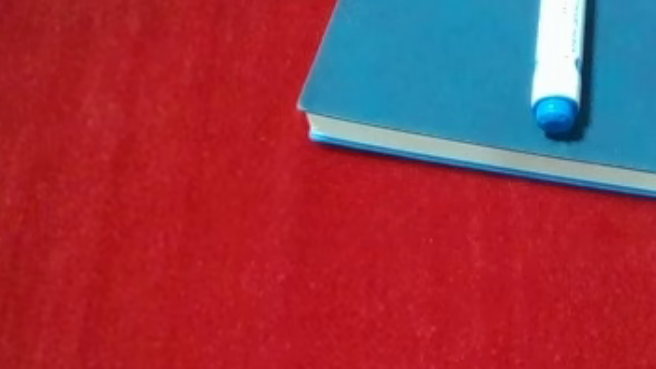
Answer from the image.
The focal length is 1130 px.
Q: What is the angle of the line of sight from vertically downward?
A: 34°.
